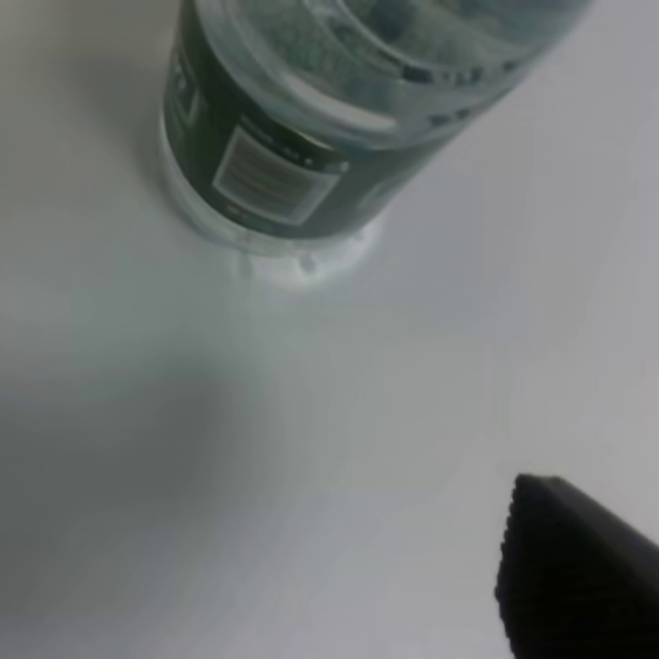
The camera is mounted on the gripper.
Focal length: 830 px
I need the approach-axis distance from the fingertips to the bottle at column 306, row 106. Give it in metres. 0.033 metres.
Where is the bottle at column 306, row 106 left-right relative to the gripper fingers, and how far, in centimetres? 1.1 centimetres right.
